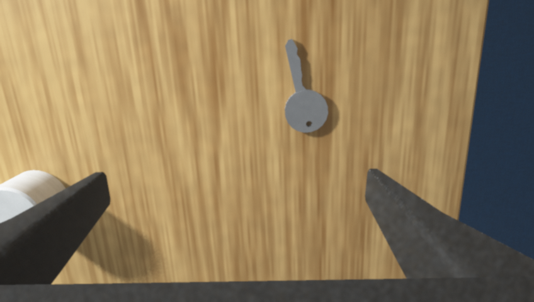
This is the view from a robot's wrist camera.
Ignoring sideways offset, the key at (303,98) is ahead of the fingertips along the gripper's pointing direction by 8.8 cm.
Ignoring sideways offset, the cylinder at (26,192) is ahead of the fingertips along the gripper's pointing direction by 7.0 cm.
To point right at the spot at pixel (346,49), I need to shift 6.2 cm right and 4.7 cm up.
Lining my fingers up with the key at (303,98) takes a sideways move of 3.6 cm right.
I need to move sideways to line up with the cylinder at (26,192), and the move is 13.8 cm left.
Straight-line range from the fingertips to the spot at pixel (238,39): 10.9 cm.
